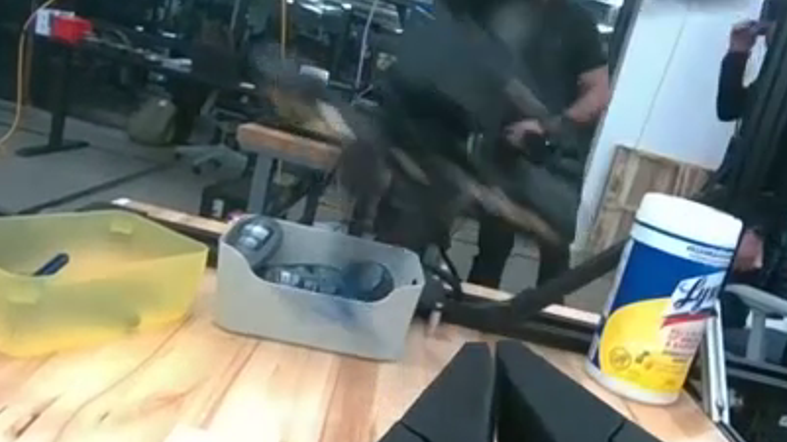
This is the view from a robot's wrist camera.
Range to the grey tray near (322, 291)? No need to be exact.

Roughly 64 cm from the viewpoint.

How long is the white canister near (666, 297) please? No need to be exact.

I'd put the white canister near (666, 297) at 22 cm.

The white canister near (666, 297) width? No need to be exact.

It measures about 11 cm.

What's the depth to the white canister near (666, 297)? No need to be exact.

66 cm or so.

